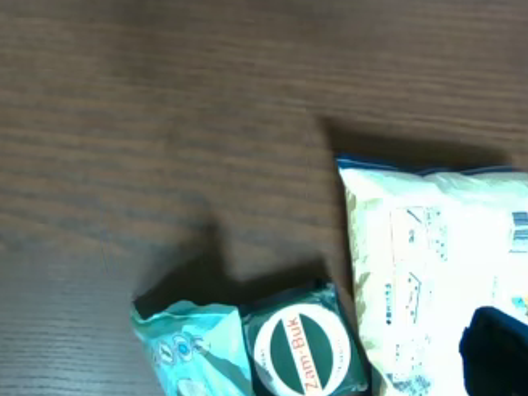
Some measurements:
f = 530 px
Operator: How far in the gripper's pointing direction does the packet at <448, 242> lie beyond the fingertips? I need it in centimeters.
Robot: ~15.7 cm
Operator: Based on this wrist cam shot, is the packet at <448, 242> left of where the TCP is now?
Robot: Nope
